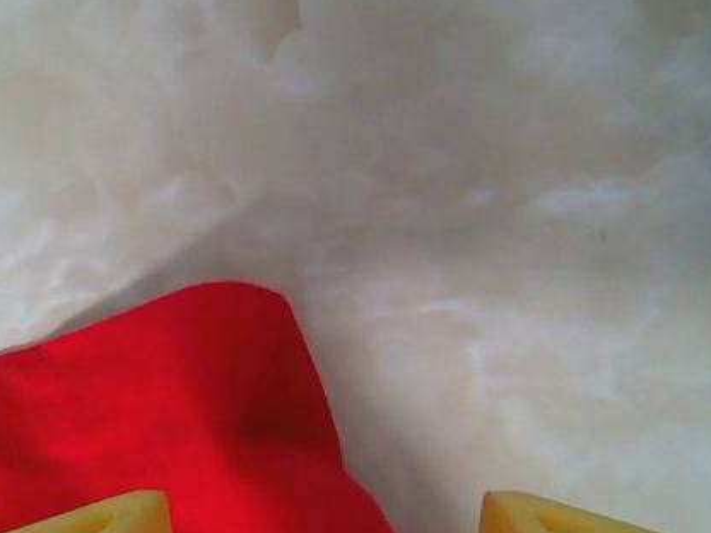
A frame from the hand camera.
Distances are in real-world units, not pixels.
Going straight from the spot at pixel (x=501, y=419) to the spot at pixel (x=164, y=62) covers 4.0 inches.
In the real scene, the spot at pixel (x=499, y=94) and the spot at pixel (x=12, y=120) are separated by 4.1 inches, point to point.
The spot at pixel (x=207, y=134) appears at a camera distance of 5.5 inches.
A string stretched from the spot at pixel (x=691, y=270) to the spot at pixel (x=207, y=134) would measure 4.0 inches.
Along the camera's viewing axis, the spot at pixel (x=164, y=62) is 5.6 inches out.
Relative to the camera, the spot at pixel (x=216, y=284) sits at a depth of 5.4 inches.
